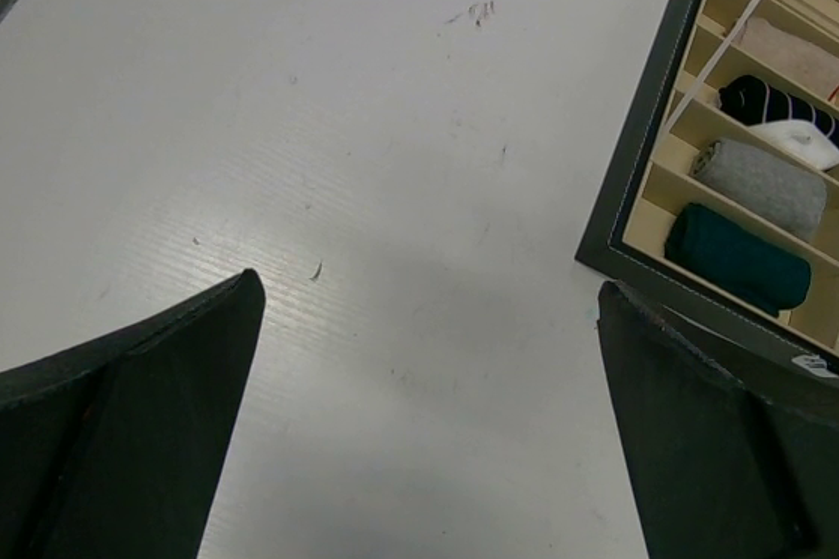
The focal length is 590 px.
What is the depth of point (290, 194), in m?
0.349
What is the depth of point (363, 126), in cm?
37.0
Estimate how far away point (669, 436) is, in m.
0.101
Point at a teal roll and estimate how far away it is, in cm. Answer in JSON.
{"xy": [713, 247], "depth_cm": 37.1}
